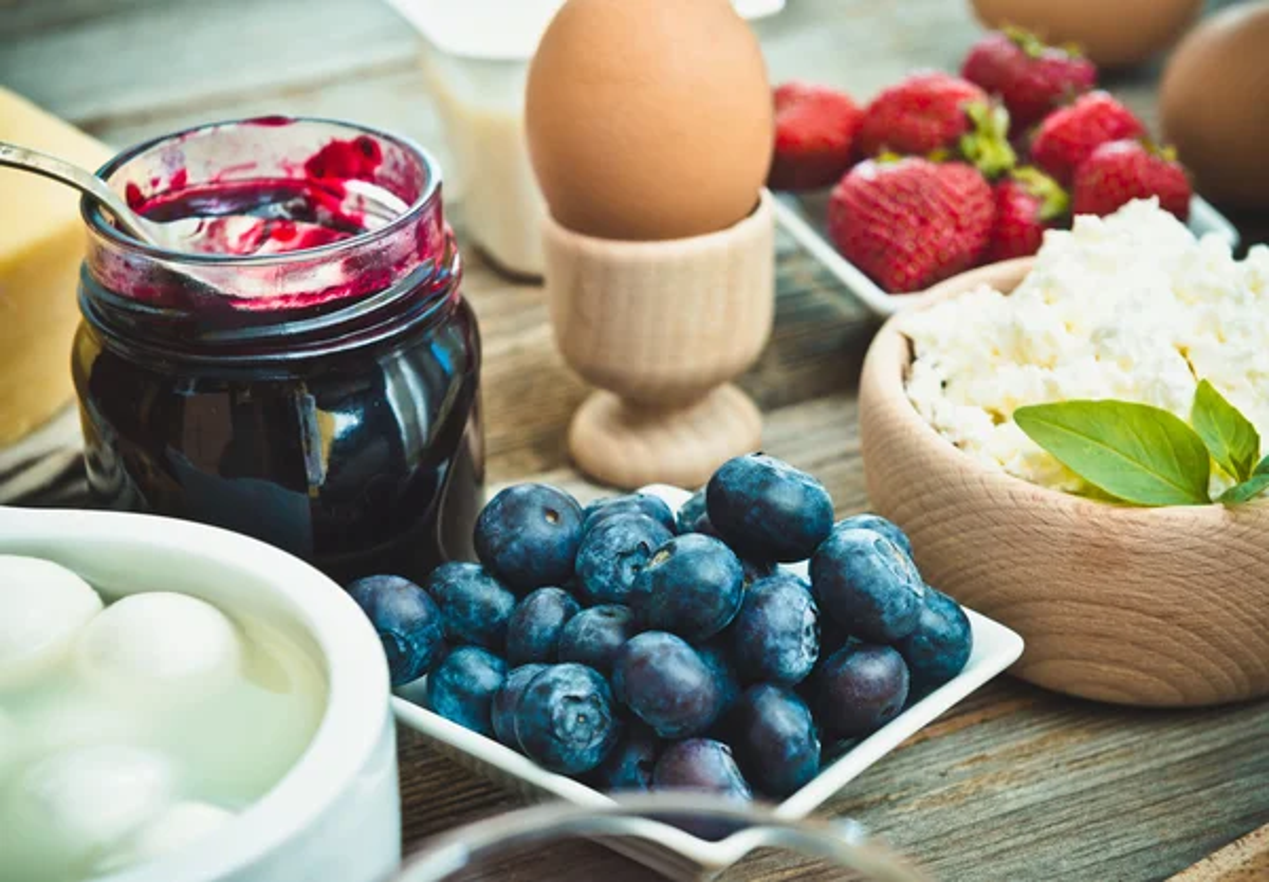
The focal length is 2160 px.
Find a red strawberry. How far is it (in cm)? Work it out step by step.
Position in the image: (912, 221)
Opposite edges: (830, 223), (992, 214)
Span in pixels = √((992 − 830)² + (223 − 214)²) = 162 px
Real span ≈ 3.4 cm
Distance = focal length × real span / span in pixels = 2160 × 3.4 / 162 = 45.3 cm
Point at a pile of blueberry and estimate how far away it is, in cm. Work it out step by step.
Position in the image: (675, 633)
Opposite edges: (379, 633), (967, 633)
Span in pixels = 967 − 379 = 588 px
Real span ≈ 8.6 cm
Distance = focal length × real span / span in pixels = 2160 × 8.6 / 588 = 31.6 cm
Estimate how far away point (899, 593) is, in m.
0.316
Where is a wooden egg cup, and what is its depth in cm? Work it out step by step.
Position in the image: (663, 347)
Opposite edges: (641, 485), (677, 240)
Span in pixels = √((677 − 641)² + (485 − 240)²) = 248 px
Real span ≈ 4.5 cm
Distance = focal length × real span / span in pixels = 2160 × 4.5 / 248 = 39.2 cm
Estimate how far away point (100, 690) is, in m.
0.298
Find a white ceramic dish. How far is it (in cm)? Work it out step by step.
Position in the image: (868, 292)
Opposite edges: (796, 242), (1236, 233)
Span in pixels = √((1236 − 796)² + (242 − 233)²) = 440 px
Real span ≈ 9.5 cm
Distance = focal length × real span / span in pixels = 2160 × 9.5 / 440 = 46.6 cm
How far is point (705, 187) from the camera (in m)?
0.379
